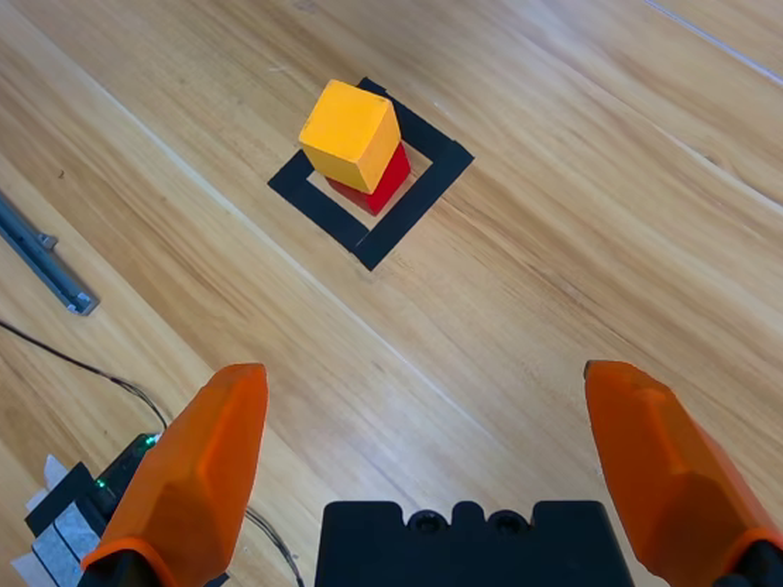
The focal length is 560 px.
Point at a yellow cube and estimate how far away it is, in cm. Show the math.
Position in the image: (350, 130)
Edges: (330, 177), (372, 93)
Apparent span = √((372 − 330)² + (177 − 93)²) = 94 px
Physical span ≈ 5.4 cm
Distance = focal length × physical span / apparent span = 560 × 5.4 / 94 = 32.2 cm
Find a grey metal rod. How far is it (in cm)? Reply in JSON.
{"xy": [17, 227], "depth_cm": 39.8}
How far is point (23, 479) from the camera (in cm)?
37.9
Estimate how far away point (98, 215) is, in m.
0.405
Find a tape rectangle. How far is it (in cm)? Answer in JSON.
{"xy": [412, 202], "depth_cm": 36.7}
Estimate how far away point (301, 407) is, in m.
0.357
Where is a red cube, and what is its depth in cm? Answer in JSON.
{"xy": [384, 186], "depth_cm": 34.9}
